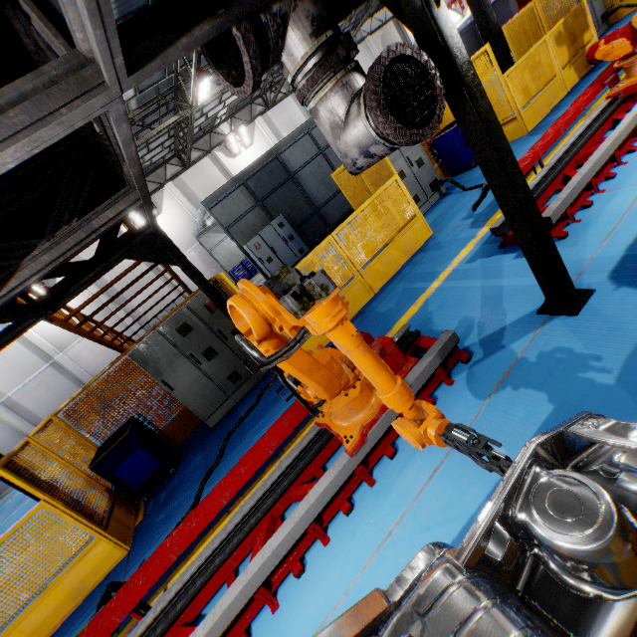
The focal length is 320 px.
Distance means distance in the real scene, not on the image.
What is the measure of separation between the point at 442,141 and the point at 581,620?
32.7ft

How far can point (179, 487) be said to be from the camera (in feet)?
18.1

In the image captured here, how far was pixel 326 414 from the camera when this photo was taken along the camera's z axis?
11.5 feet

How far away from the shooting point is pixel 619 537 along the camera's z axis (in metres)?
1.02

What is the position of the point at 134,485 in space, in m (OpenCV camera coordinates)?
(-3.32, 3.01, 5.76)

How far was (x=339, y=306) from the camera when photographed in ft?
5.69

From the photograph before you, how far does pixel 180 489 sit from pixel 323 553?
3.66 metres

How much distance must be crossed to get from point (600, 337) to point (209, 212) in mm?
13223

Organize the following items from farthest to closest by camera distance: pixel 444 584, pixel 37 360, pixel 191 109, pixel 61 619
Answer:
pixel 37 360
pixel 191 109
pixel 61 619
pixel 444 584

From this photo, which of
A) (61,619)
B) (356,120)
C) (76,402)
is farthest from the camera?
(76,402)

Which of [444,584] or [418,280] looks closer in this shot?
[444,584]

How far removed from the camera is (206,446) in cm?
609

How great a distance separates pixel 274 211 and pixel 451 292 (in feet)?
36.6

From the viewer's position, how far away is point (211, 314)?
6.41 m

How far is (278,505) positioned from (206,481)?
223cm

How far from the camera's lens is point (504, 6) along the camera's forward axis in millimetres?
27828

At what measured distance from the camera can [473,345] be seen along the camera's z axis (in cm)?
358

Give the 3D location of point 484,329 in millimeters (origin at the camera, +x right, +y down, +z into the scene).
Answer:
(1907, 132, 3666)

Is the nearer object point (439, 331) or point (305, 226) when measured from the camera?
point (439, 331)

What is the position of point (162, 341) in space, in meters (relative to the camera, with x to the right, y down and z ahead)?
(-2.97, 0.45, 6.08)

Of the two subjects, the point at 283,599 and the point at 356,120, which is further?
the point at 283,599

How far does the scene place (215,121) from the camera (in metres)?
21.3

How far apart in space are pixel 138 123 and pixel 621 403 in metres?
17.4
